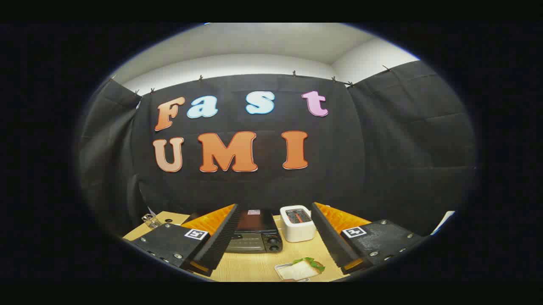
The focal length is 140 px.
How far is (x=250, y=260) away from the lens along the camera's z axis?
1.254 feet

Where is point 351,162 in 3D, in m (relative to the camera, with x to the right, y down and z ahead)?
(0.623, 0.036, 1.007)

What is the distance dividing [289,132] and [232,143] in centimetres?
40.1

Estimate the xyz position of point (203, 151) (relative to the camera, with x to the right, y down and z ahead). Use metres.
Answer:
(-0.486, -0.056, 0.856)

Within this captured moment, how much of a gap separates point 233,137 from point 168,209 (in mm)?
876

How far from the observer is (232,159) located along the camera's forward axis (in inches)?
34.80

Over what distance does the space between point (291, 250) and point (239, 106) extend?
1.030m

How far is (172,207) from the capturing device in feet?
2.667

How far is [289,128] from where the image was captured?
94.4 cm

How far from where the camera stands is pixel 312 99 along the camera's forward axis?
0.986 meters

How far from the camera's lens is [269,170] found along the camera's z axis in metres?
0.914

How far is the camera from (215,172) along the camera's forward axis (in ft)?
2.853

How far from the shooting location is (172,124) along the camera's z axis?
831 millimetres

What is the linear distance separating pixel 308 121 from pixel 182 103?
1.009 meters

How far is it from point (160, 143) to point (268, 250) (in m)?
1.104

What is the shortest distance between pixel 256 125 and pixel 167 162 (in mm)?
750

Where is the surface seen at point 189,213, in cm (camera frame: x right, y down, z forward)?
(-64.7, 48.2, 82.5)

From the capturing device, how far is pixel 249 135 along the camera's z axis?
2.944 feet
